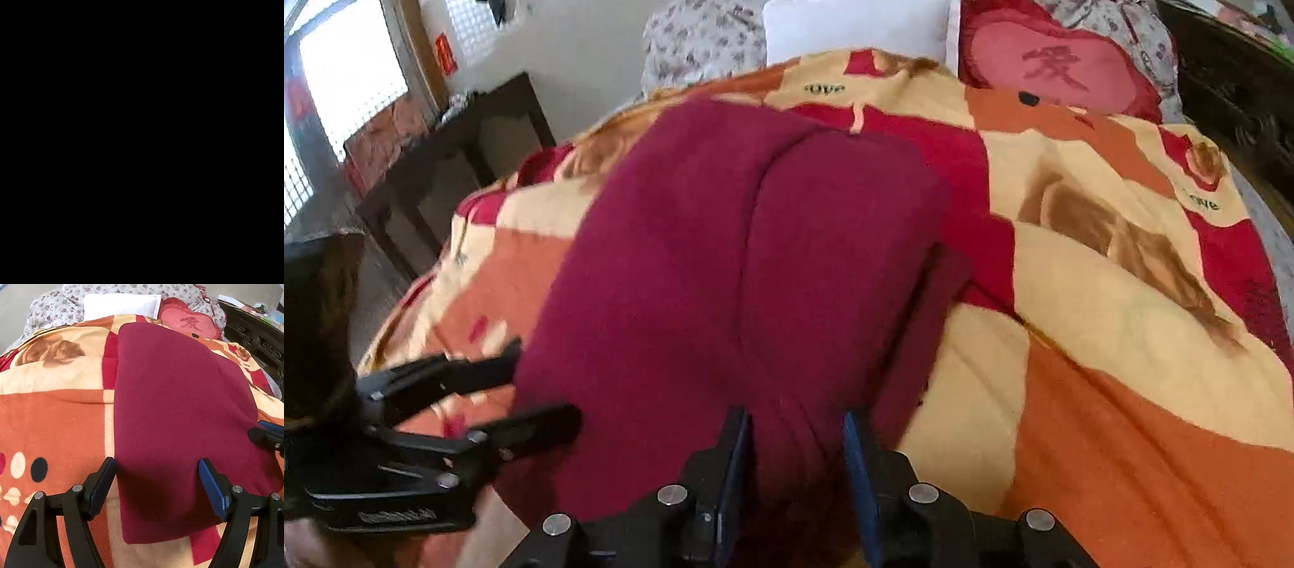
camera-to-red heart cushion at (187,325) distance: 0.606 m
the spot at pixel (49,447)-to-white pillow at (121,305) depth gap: 0.385 m
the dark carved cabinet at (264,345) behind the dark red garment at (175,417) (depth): 0.483 m
